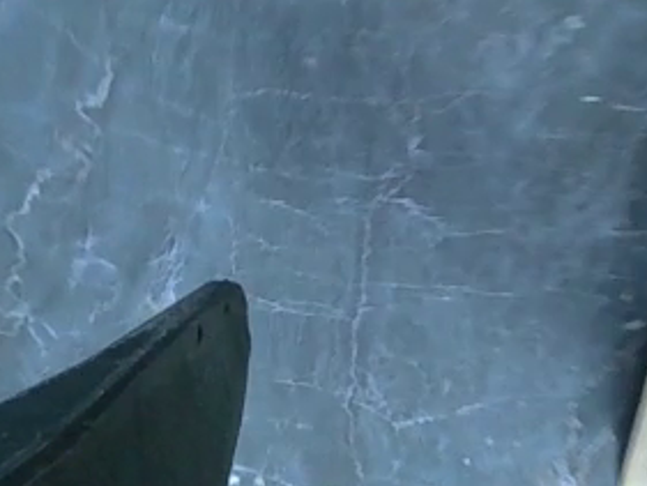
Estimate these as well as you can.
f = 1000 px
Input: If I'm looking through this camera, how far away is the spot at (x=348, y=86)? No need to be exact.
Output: 0.21 m
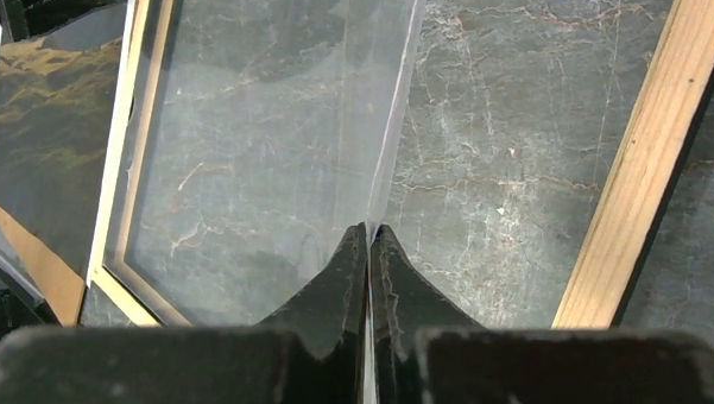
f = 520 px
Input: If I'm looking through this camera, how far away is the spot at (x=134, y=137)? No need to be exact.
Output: 0.39 m
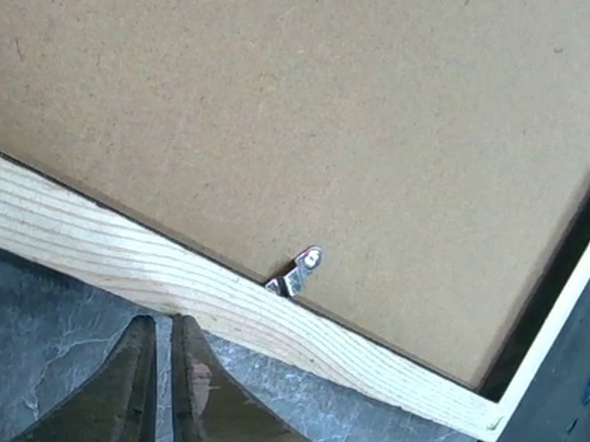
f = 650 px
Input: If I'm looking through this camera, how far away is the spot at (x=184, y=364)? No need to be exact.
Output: 0.11 m
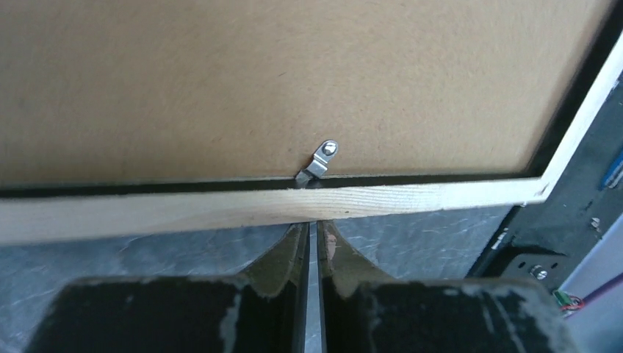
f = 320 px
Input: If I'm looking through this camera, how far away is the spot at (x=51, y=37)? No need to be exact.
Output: 0.09 m
